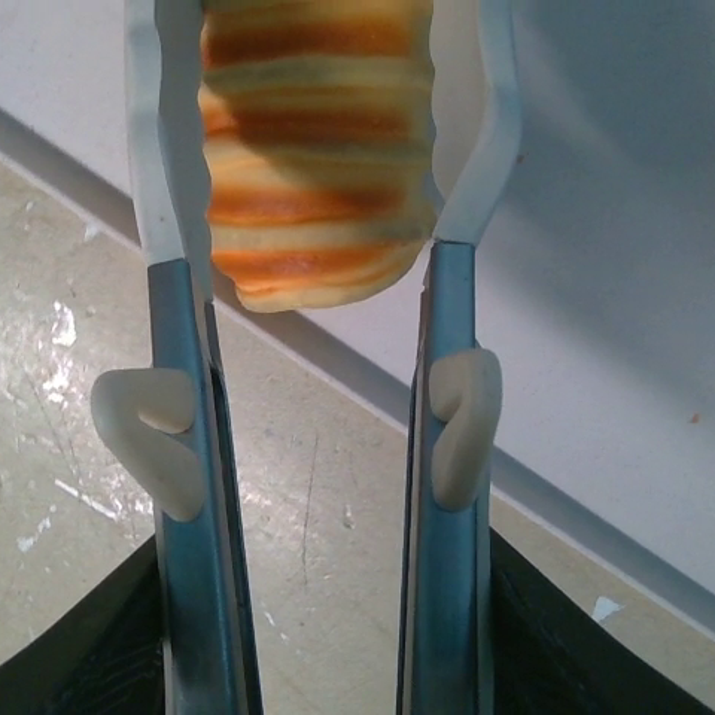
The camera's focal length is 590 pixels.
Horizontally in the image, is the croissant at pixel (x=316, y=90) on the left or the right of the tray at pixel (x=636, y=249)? Left
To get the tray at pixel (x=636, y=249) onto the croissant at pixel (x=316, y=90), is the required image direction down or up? Up
